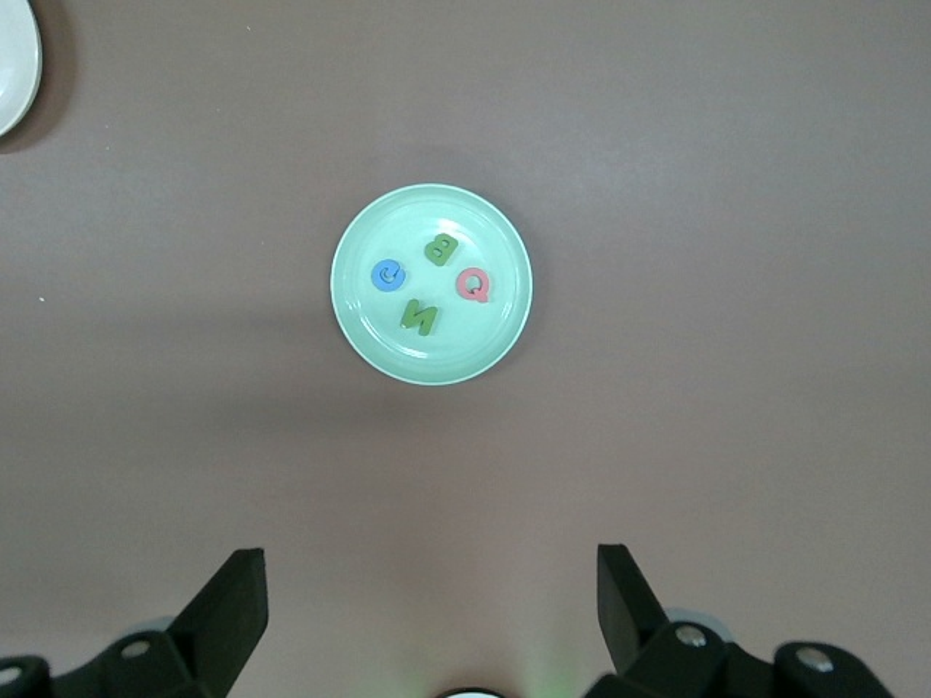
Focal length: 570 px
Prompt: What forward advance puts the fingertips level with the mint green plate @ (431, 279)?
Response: Around 42.3 cm

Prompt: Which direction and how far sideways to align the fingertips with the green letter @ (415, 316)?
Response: 4.0 cm left

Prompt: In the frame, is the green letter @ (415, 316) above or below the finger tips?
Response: Above

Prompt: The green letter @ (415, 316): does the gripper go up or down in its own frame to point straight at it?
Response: Up

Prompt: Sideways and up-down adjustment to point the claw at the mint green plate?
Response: 2.3 cm left; 8.4 cm up

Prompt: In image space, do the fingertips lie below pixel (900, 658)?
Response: No

